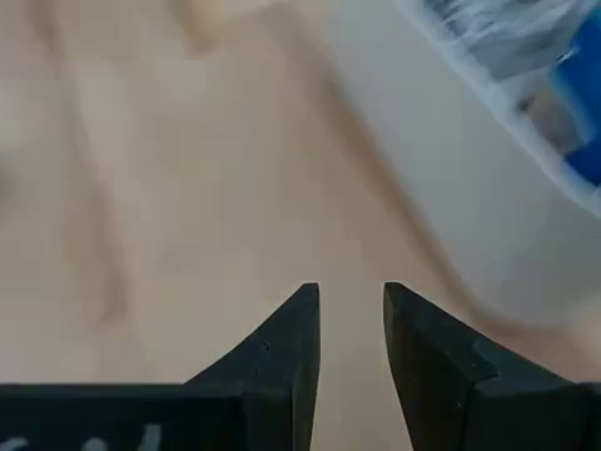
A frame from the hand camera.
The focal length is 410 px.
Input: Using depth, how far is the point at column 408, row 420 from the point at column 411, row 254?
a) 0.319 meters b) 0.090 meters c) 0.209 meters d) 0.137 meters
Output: b
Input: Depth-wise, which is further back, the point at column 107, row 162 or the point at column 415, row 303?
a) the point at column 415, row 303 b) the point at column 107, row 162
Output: b
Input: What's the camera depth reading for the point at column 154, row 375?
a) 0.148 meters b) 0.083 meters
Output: a
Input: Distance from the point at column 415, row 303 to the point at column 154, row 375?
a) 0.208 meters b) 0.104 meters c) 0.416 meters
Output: b
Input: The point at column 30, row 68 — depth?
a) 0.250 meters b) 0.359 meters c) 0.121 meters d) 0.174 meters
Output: a
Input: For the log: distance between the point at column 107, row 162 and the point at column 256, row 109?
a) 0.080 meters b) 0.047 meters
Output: a
